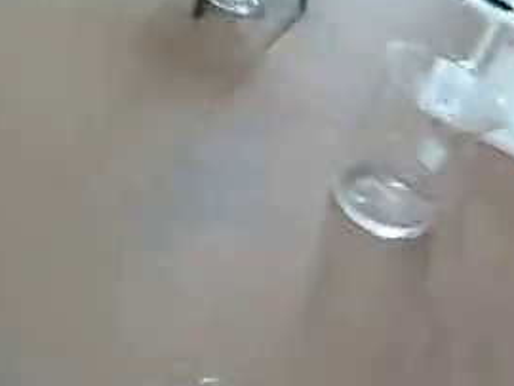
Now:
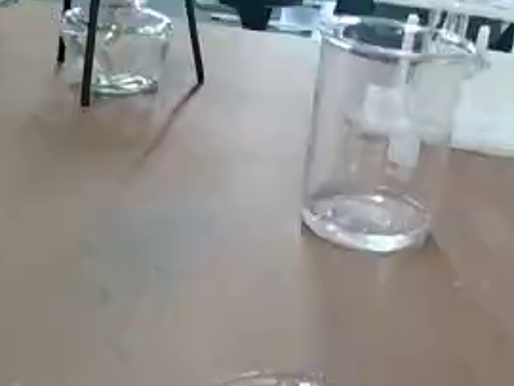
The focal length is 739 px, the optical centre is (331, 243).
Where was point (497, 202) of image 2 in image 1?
[499, 211]
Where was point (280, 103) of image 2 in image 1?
[361, 53]
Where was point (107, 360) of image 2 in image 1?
[155, 274]
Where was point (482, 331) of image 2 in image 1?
[427, 328]
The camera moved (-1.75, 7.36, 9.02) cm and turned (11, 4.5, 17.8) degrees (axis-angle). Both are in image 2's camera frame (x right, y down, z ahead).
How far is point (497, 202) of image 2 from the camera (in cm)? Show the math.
In image 1: (499, 211)
Lens distortion: small
Corrected for the turn = (499, 211) rotated by (-11, -4.5, -17.8) degrees = (444, 310)
Parallax in y = 310 - 202 = 108 px
Pixels from centre = 310 - 243 = 67 px
Depth = (focal length * move down - pixels from centre * move ahead) / parallax = (739 * 7.36 - 67 * 9.02) / 108 = (5439.04 - 604.34) / 108 = 4834.7 / 108 = 44.8 cm
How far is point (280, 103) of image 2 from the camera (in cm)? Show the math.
In image 1: (361, 53)
Lens distortion: small
Corrected for the turn = (361, 53) rotated by (-11, -4.5, -17.8) degrees = (267, 205)
Parallax in y = 205 - 103 = 102 px
Pixels from centre = 205 - 243 = -38 px
Depth = (focal length * move down - pixels from centre * move ahead) / parallax = (739 * 7.36 - (-38) * 9.02) / 102 = (5439.04 - (-342.76)) / 102 = 5781.8 / 102 = 56.7 cm
